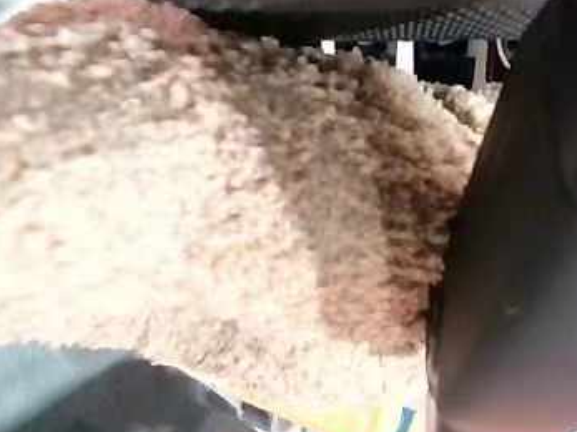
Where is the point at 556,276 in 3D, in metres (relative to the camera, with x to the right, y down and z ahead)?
(0.034, 0.008, 0.060)

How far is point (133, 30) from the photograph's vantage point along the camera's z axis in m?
0.082

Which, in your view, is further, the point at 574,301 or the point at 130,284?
the point at 130,284

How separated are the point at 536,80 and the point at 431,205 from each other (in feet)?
0.095

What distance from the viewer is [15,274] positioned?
8.4 centimetres

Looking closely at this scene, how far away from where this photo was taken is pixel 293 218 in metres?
0.081

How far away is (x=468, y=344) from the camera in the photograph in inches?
3.06

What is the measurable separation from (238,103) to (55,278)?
1.49 inches

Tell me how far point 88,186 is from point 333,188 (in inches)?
1.38

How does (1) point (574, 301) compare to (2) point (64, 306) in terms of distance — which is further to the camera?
(2) point (64, 306)

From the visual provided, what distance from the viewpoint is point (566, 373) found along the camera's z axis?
0.238 ft

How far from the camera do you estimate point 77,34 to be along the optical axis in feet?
0.271

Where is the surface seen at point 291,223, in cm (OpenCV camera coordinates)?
(0.1, 0.1, 8.1)

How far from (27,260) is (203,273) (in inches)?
0.95

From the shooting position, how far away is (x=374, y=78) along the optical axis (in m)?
0.080

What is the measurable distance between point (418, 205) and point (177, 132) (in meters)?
0.039

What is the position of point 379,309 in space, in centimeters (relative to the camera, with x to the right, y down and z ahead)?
(1.6, 1.6, 8.7)

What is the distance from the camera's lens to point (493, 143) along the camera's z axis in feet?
0.216

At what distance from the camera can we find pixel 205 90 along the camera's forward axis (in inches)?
3.08
